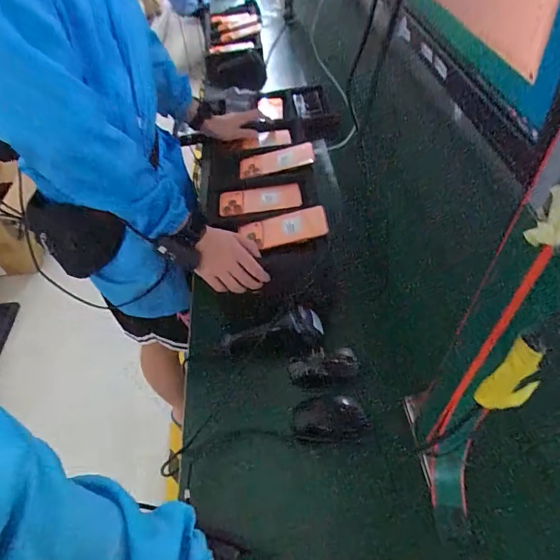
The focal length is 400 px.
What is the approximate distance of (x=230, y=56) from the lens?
1702mm

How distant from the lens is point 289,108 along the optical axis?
1436 mm

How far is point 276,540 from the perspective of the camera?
1.813ft

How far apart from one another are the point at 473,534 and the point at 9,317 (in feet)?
6.126

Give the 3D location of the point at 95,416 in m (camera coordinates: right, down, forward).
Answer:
(-0.937, 0.692, 2.047)

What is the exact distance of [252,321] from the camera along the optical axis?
0.689 meters

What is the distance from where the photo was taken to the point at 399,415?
1.964 feet

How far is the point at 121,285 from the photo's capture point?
0.784 meters

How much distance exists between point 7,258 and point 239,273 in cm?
151.1

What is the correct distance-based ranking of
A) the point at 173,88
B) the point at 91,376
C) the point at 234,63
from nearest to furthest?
the point at 173,88 < the point at 234,63 < the point at 91,376

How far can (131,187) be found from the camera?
0.615 meters

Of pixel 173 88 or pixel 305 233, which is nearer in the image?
pixel 305 233

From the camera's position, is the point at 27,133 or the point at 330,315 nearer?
the point at 27,133

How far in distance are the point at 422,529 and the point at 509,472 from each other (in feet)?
0.437

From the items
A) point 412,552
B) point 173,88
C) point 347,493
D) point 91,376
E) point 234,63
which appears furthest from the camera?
point 91,376

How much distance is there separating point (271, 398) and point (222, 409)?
0.258ft

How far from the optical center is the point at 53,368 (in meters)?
1.969

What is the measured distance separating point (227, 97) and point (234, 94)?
3.4 cm

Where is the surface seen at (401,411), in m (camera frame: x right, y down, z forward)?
(0.181, 0.196, 0.601)

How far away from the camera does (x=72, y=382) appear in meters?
2.002

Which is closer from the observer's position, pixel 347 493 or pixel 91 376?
pixel 347 493

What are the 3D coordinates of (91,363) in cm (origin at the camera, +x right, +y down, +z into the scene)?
(-93.5, 41.5, 200.2)

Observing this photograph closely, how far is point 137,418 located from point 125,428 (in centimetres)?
7.4
